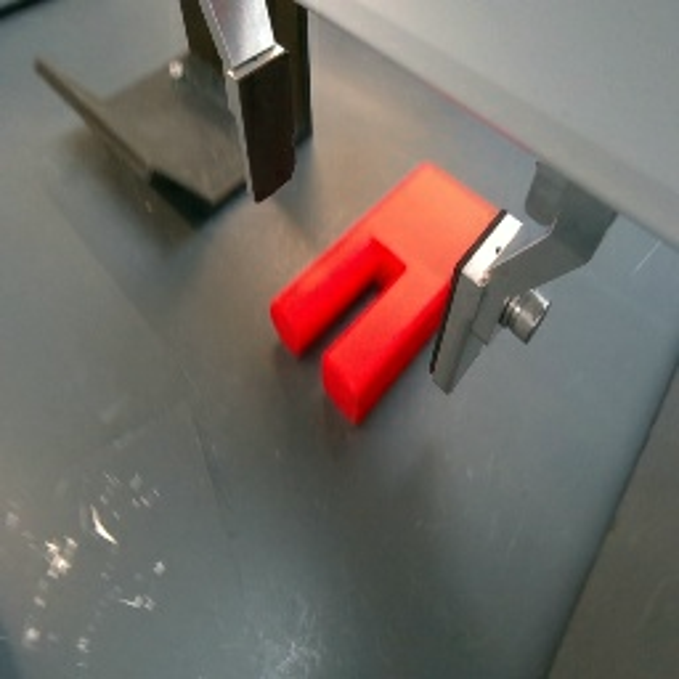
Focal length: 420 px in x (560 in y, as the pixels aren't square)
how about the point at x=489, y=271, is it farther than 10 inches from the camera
No

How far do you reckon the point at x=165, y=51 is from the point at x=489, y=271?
About 12.0 inches

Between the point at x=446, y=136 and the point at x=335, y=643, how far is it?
About 8.7 inches

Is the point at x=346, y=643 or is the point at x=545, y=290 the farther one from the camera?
The point at x=545, y=290

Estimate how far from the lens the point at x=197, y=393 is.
About 6.8 inches

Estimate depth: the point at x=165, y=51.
About 12.4 inches

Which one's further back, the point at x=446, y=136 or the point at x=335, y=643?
The point at x=446, y=136

